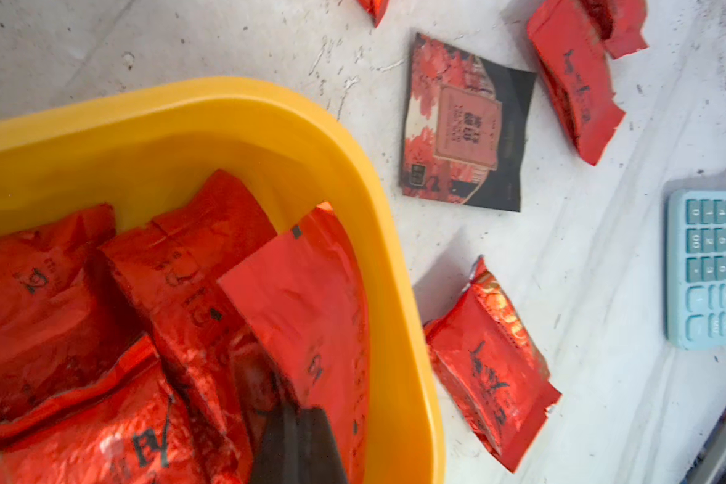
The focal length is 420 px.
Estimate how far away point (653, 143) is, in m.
0.333
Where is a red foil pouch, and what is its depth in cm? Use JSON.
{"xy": [487, 359], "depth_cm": 21.7}
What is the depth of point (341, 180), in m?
0.131
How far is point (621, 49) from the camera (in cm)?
27.9
